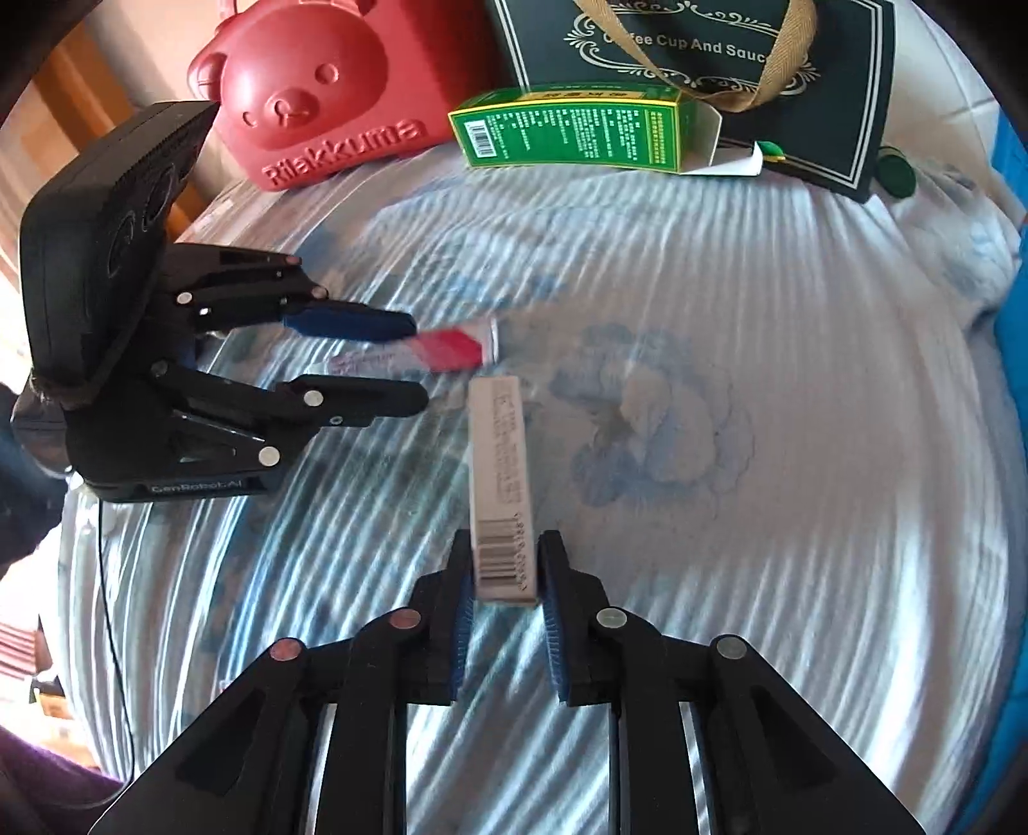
Jaw opening for the small white eye ointment box at [498, 449]? I need it in metres. No need to be exact. Digits only.
0.02
The small white eye ointment box at [498, 449] or the tube: which one is farther away from the camera?
tube
how far away is the green medicine box at [571, 126] from the camera in this shot
I need it in metres. No need to be exact. Digits only.
0.19
Distance from the tube at [449, 347] to the green medicine box at [571, 126]? I need it in metres. No need to be exact. Digits only.
0.17
